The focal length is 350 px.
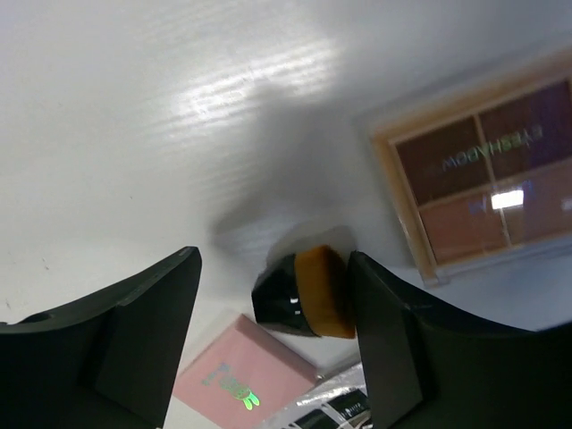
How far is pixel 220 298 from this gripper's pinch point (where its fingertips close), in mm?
44

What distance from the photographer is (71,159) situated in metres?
0.156

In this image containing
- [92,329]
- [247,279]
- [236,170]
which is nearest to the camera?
[92,329]

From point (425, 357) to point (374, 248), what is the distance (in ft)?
0.270

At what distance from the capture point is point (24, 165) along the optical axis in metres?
0.162

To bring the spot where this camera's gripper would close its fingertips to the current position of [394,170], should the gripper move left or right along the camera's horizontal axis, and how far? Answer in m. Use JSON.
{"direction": "right", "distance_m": 0.045}

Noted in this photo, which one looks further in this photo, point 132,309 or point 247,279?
point 247,279

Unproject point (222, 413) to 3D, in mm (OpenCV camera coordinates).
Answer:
(-37, 114, 203)

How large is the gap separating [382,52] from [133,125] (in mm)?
100

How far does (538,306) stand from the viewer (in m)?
0.144

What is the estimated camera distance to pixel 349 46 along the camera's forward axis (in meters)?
0.116

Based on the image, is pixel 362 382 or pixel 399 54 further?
pixel 362 382

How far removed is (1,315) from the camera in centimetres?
21.6

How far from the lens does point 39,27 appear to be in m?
0.133

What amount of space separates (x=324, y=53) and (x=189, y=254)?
8.9 centimetres

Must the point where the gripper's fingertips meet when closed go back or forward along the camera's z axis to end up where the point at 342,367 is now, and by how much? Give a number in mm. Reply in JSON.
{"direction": "forward", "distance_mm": 31}

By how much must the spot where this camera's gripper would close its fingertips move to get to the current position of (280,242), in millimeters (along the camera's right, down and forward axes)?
(4, -6, 5)

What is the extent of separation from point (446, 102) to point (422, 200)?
0.034 meters

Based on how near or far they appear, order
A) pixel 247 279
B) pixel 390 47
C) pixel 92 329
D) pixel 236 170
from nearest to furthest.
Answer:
pixel 92 329, pixel 390 47, pixel 236 170, pixel 247 279

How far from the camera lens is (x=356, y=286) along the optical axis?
0.133 m

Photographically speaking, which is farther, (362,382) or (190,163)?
(362,382)

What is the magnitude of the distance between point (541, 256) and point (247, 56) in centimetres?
13.0

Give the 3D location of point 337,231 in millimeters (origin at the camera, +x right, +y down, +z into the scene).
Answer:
(21, 6, 147)

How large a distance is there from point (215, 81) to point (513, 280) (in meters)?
0.141

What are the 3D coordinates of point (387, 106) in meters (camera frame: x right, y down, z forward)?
(0.035, -0.039, 0.122)

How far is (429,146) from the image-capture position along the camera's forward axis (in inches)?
4.70

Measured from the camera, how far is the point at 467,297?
14.8 cm
